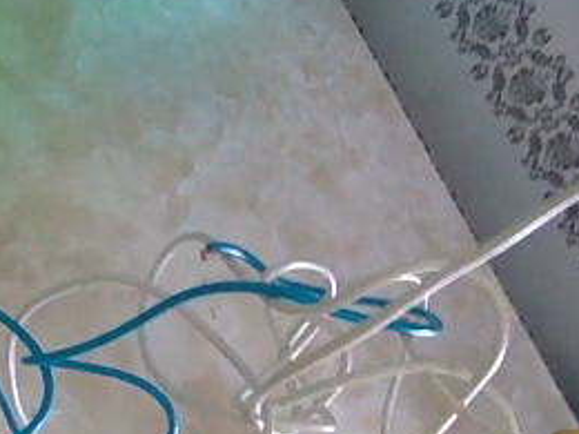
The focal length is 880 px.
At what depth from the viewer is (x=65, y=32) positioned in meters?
0.419

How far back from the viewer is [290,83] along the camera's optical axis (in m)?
0.574

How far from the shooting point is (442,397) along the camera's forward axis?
0.549 meters

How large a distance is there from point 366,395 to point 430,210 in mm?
203

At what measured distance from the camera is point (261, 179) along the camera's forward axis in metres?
0.499

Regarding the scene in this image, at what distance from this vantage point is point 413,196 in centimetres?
64.2

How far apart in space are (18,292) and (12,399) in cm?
4.3

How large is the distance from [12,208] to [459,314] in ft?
1.184

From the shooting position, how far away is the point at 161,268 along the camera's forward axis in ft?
1.304

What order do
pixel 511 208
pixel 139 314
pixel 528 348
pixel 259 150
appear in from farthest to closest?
pixel 511 208 > pixel 528 348 > pixel 259 150 > pixel 139 314

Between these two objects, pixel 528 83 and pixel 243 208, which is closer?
pixel 243 208

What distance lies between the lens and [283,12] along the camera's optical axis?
0.609 metres

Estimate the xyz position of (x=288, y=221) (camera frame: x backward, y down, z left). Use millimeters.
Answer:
(-502, 2, 1)

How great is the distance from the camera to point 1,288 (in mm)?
329

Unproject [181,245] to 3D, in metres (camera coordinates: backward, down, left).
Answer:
(-0.423, 0.014, 0.053)

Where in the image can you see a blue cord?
(14, 395)

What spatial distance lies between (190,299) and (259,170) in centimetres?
11.6

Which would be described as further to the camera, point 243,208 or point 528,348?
point 528,348
